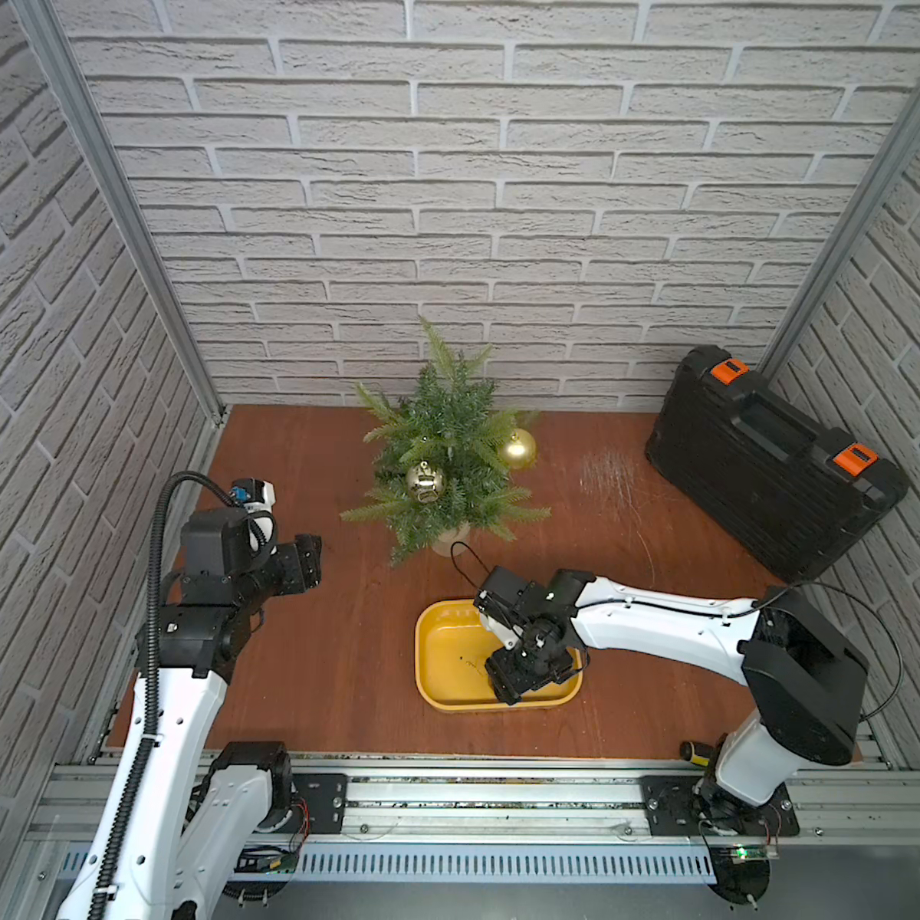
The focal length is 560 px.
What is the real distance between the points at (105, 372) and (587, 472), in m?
0.88
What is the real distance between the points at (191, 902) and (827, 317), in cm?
122.5
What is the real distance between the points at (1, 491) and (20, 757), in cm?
35.1
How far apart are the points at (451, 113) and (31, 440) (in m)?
0.73
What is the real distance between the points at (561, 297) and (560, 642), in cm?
68.8
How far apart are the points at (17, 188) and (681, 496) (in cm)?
114.0
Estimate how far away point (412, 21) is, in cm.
72.2
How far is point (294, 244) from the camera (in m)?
0.97
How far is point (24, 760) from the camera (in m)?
0.73
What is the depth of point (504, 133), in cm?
83.3
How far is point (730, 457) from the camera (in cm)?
92.0
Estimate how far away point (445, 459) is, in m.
0.84
